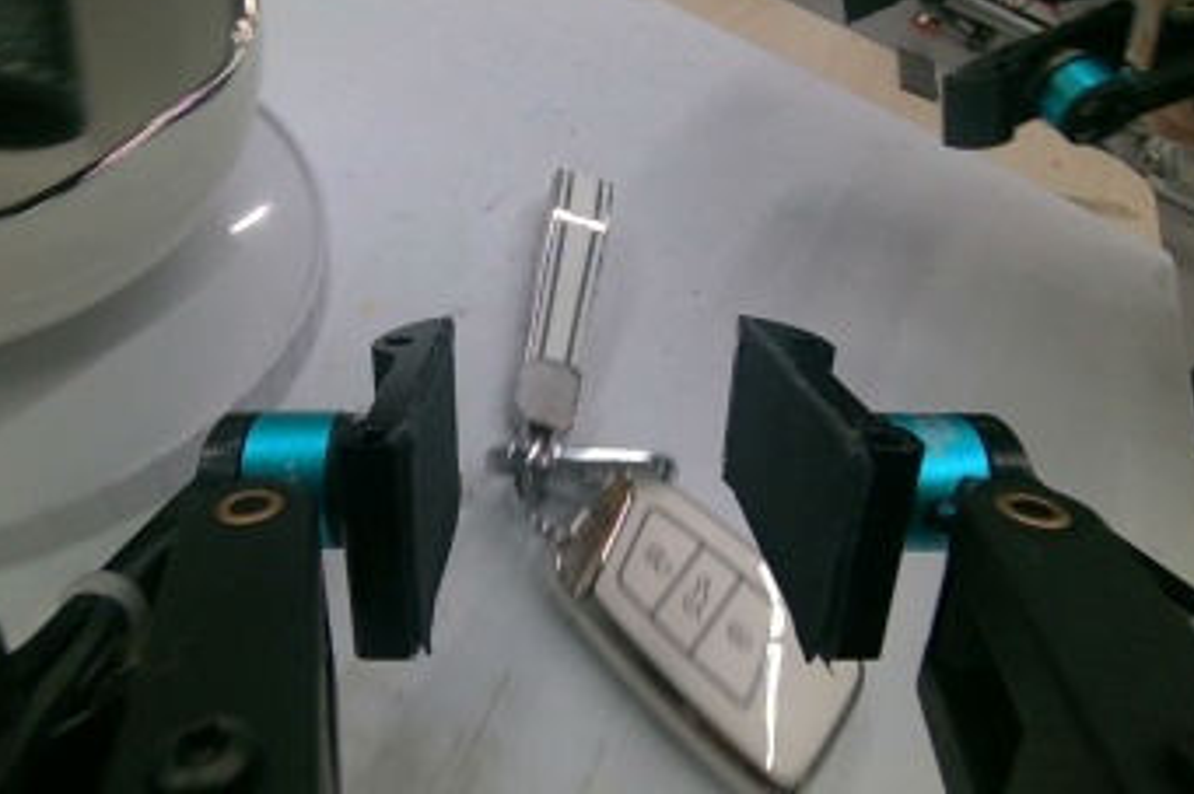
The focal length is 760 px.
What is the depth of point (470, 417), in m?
0.188
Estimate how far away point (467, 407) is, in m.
0.189
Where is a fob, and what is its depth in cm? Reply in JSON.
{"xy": [670, 596], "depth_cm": 15.4}
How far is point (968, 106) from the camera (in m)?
0.187
